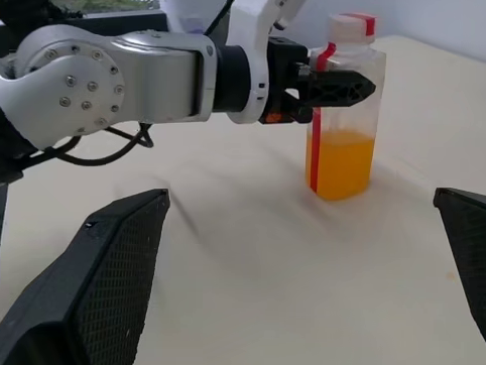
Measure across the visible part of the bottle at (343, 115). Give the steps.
Actual span: about 16.0 cm
Edges: (333, 199), (357, 14)
Apparent span = sqrt((357 - 333)^2 + (199 - 14)^2) = 187 px
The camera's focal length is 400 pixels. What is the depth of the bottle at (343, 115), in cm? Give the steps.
Depth = focal length * actual span / apparent span = 400 * 16.0 / 187 = 34.2 cm
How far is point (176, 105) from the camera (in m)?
0.257
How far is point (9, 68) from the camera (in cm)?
22.3
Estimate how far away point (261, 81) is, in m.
0.272
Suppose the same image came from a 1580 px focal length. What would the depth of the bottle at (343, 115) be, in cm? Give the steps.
Depth = focal length * actual span / apparent span = 1580 * 16.0 / 187 = 135.2 cm
